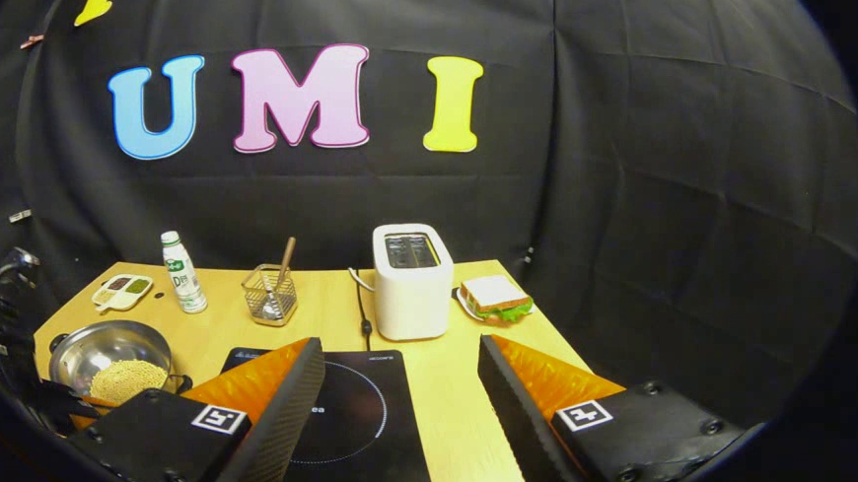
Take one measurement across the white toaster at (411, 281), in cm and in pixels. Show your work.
Real span ≈ 12.3 cm
Opposite edges: (374, 282), (452, 281)
Span in pixels = √((452 − 374)² + (282 − 281)²) = 78 px
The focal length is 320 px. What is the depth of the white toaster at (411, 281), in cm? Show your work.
Distance from the camera = focal length × real span ÷ span in pixels = 320 × 12.3 ÷ 78 = 50.5 cm
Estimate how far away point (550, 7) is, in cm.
89.1
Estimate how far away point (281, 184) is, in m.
0.843
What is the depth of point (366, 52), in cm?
79.7
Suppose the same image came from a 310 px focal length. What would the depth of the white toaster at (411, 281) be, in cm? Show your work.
Distance from the camera = focal length × real span ÷ span in pixels = 310 × 12.3 ÷ 78 = 48.9 cm
